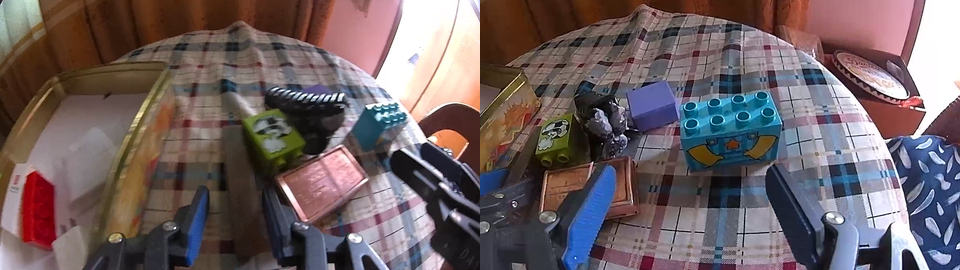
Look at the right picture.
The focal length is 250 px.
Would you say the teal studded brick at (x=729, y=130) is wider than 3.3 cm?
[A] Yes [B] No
[A]
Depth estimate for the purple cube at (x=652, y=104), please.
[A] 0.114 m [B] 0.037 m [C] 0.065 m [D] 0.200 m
[D]
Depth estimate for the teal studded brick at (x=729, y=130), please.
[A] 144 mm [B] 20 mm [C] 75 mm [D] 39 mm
[A]
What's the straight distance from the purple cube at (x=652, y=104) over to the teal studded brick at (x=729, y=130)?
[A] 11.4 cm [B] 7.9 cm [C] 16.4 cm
[B]
